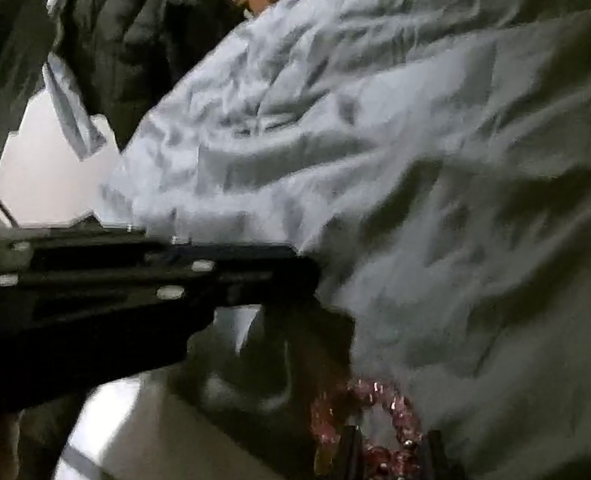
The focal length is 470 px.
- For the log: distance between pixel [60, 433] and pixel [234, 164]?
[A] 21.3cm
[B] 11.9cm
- [A]
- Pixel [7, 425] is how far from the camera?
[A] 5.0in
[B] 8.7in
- [A]
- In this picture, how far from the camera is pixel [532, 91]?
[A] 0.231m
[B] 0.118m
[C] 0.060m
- [A]
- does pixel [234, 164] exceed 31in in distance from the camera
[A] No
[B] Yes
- [A]
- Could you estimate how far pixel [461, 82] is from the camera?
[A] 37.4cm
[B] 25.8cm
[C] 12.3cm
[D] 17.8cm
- [B]
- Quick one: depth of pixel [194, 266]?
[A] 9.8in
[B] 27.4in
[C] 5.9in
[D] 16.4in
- [C]
